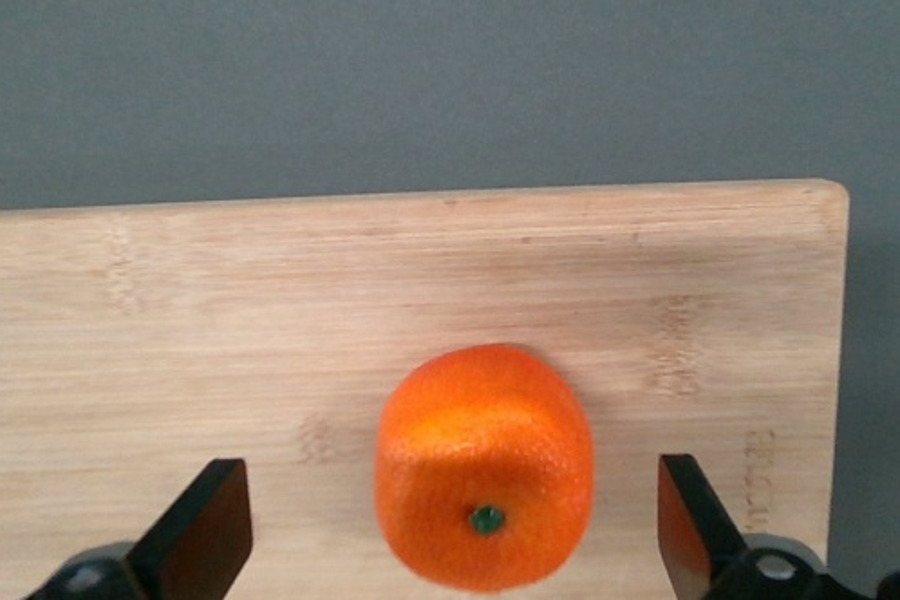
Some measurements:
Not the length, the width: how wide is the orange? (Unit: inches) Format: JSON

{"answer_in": 2.4}

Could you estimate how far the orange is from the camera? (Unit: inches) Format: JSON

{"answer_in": 7.4}

